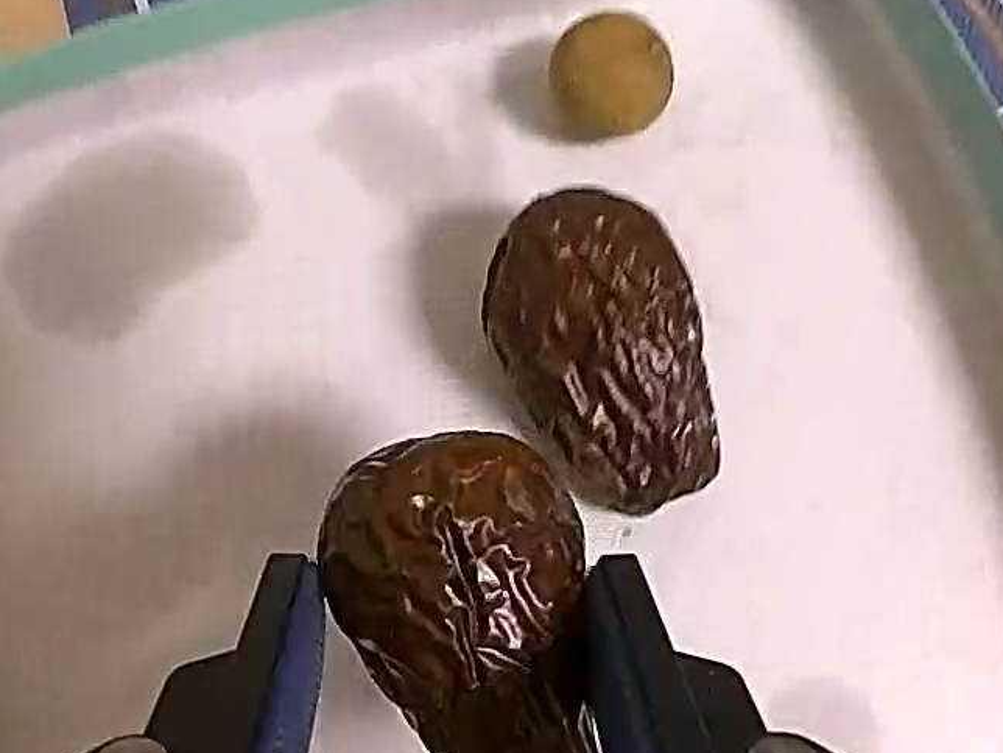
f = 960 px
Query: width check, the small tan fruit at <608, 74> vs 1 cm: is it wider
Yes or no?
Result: yes
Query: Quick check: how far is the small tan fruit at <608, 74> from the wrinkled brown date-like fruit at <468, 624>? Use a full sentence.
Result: Measured point to point, the small tan fruit at <608, 74> and the wrinkled brown date-like fruit at <468, 624> are 11.4 cm apart.
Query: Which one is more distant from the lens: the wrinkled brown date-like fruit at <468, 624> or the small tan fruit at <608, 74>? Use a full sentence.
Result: Comparing how far the wrinkled brown date-like fruit at <468, 624> and the small tan fruit at <608, 74> are from the camera, the farther is the small tan fruit.
